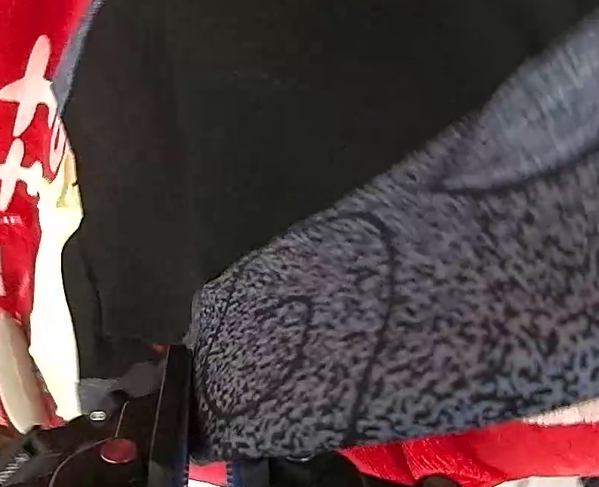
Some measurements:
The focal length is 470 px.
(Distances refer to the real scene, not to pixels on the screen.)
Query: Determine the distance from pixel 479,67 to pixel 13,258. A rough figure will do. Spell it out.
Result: One hundred three centimetres
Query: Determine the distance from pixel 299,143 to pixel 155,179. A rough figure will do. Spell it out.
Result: Thirteen centimetres
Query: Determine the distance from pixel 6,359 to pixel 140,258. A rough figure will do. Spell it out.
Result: One hundred six centimetres
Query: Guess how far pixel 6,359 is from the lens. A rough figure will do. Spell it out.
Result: One hundred six centimetres
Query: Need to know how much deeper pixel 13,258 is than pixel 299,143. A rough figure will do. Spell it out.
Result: Seventy-one centimetres
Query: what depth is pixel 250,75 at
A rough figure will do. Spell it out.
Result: Twenty centimetres
